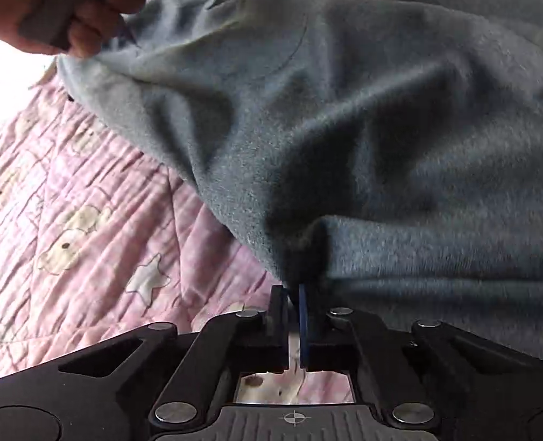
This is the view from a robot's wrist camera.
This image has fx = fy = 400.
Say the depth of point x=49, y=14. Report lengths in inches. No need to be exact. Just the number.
8
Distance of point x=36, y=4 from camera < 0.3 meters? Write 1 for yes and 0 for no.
1
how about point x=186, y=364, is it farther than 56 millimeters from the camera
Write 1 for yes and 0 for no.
1
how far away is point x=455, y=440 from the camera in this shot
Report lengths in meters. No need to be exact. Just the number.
0.05
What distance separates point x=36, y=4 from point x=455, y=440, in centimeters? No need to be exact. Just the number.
27
